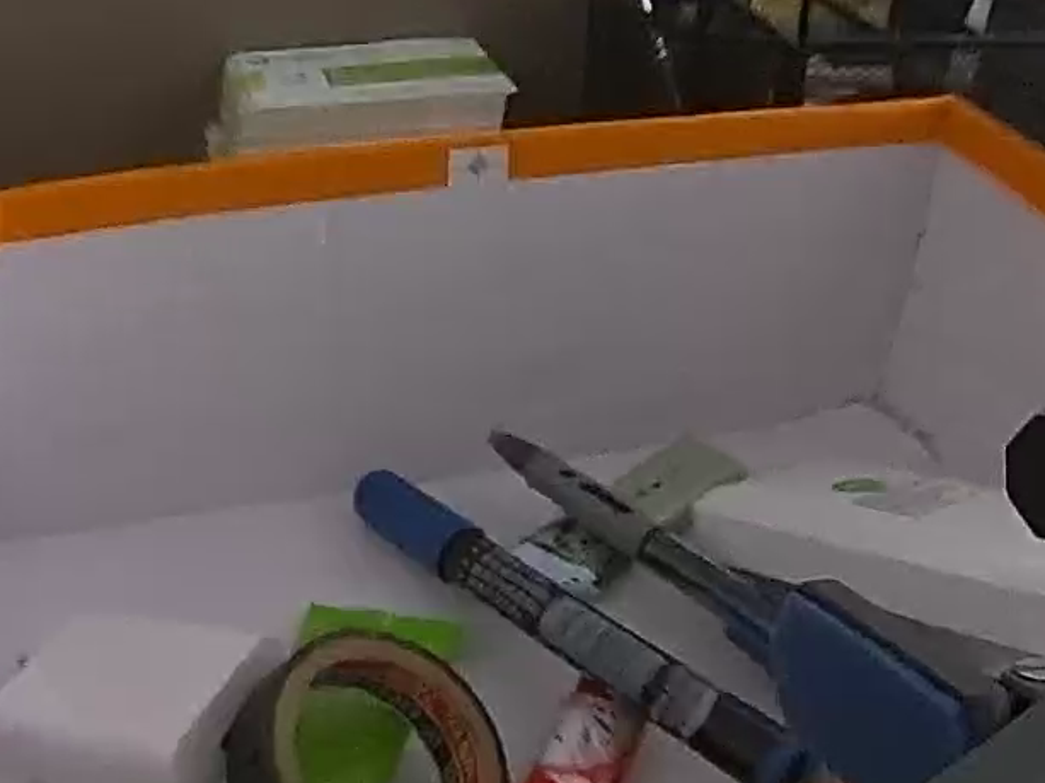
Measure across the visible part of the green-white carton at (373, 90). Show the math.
Actual span ≈ 10.1 cm
Opposite edges: (217, 104), (511, 78)
Span in pixels = √((511 - 217)² + (104 - 78)²) = 295 px
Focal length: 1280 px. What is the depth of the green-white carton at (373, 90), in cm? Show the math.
Depth = focal length × actual span / span in pixels = 1280 × 10.1 / 295 = 43.8 cm
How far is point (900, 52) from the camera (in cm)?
39.3
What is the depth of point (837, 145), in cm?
32.3
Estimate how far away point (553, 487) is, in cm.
31.7
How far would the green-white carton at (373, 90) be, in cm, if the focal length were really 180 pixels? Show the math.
Depth = focal length × actual span / span in pixels = 180 × 10.1 / 295 = 6.2 cm
